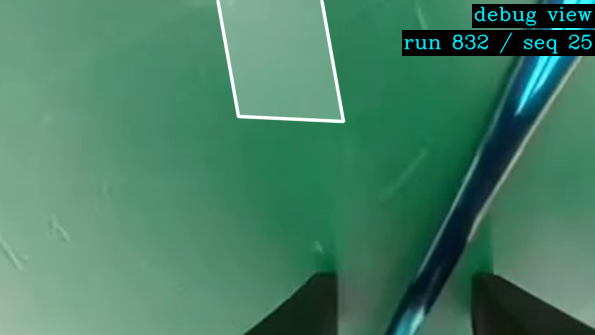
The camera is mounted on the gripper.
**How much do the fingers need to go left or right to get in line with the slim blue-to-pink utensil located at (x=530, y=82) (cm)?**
About 1.7cm right.

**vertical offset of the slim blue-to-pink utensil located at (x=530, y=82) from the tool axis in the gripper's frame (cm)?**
A correction of 4.0cm up.

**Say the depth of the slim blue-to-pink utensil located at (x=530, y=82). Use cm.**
The slim blue-to-pink utensil located at (x=530, y=82) sits about 9.0cm away.

